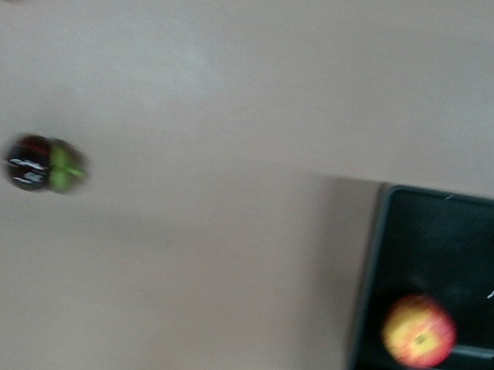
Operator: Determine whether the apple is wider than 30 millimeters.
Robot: Yes
